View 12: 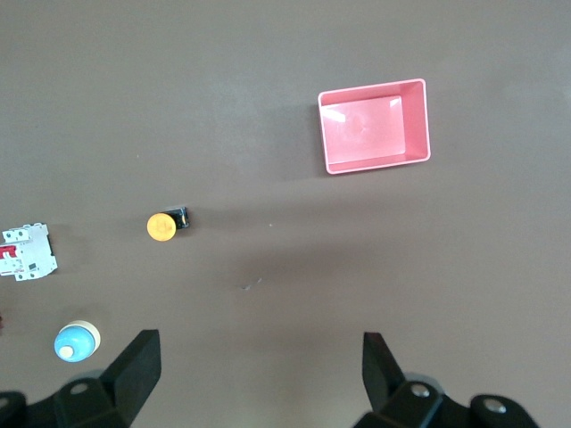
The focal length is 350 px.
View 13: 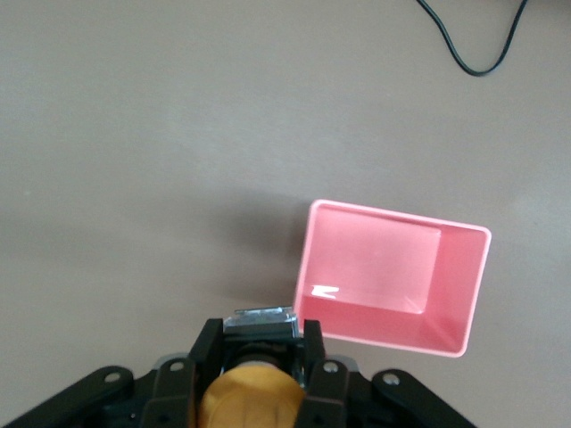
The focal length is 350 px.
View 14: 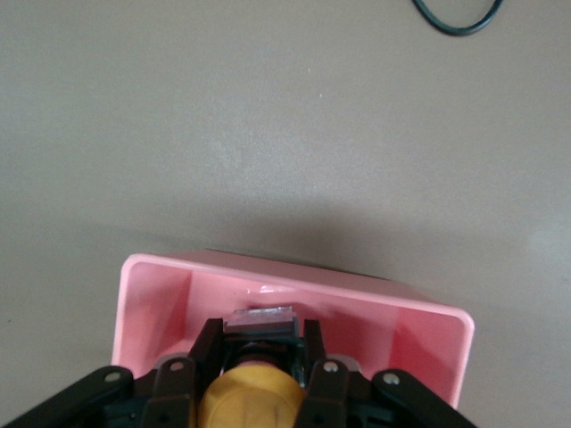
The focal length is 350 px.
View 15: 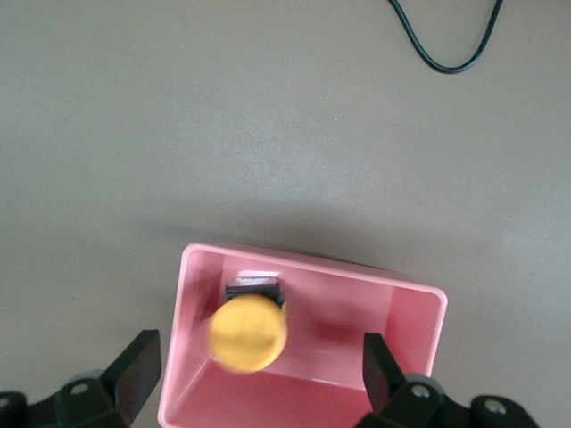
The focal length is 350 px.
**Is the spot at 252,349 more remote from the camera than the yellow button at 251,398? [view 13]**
yes

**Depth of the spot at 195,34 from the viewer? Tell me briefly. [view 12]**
497 mm or so.

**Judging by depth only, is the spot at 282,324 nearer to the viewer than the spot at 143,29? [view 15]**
yes

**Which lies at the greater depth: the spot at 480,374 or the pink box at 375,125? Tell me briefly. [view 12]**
The spot at 480,374 is the farther one.

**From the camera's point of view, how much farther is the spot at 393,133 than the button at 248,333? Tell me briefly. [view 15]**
65 mm farther.

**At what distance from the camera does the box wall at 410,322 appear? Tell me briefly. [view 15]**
Somewhere near 216 mm.

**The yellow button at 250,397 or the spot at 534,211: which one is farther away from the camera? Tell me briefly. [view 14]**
The spot at 534,211 is farther.

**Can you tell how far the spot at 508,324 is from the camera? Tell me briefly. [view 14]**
204 mm.

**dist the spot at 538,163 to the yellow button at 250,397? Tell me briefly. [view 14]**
I get 200 mm.

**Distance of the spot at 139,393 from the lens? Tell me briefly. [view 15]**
The camera is 128 mm from the spot at 139,393.

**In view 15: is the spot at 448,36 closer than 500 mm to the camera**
yes

